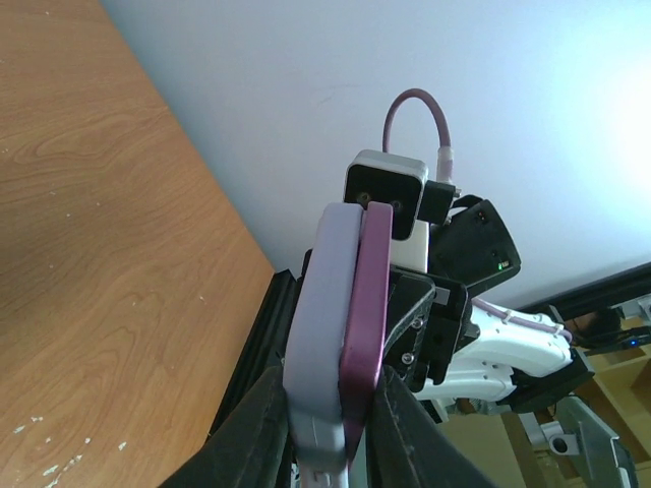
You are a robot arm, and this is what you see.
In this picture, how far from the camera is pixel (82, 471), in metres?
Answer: 0.286 meters.
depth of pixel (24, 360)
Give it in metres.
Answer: 0.282 meters.
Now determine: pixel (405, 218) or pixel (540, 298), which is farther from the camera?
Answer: Pixel (540, 298).
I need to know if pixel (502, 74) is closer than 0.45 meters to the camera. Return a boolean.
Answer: False
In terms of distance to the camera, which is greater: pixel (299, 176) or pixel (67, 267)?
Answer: Pixel (299, 176).
